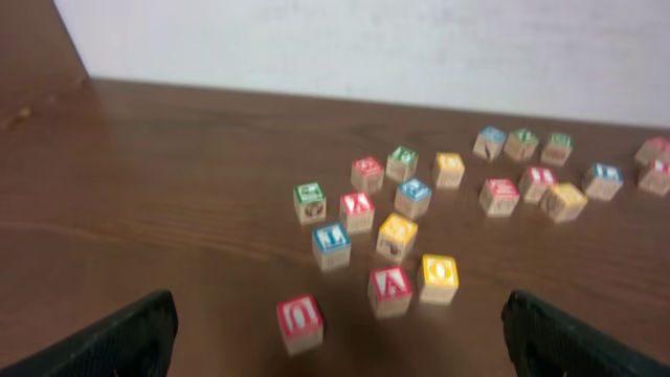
How far is it, along the gripper's heading, from the fingertips to the yellow cube @ <399, 228>?
A: 5 centimeters
B: 10 centimeters
C: 22 centimeters
C
what correction lines the end effector up with the block @ <300, 323>? horizontal and vertical
A: left: 3 centimeters / up: 14 centimeters
B: left: 3 centimeters / down: 14 centimeters
C: right: 3 centimeters / up: 14 centimeters
D: right: 3 centimeters / down: 14 centimeters
B
What's the approach distance from the fingertips to the block @ <300, 323>?
A: 7 centimeters
B: 12 centimeters
B
Which side would I find the yellow cube @ <399, 228> on relative to my fingers, left or right?
A: right
B: left
A
